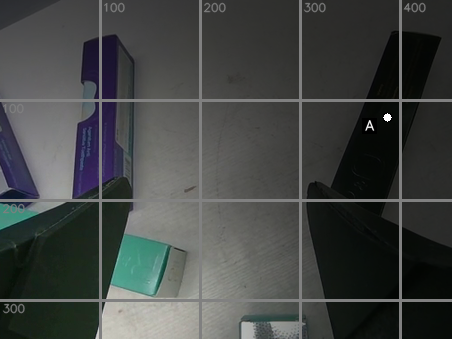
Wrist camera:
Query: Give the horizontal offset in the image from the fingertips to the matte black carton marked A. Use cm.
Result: Right 12.9 cm
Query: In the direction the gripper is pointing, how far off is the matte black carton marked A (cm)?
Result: Approximately 11.6 cm
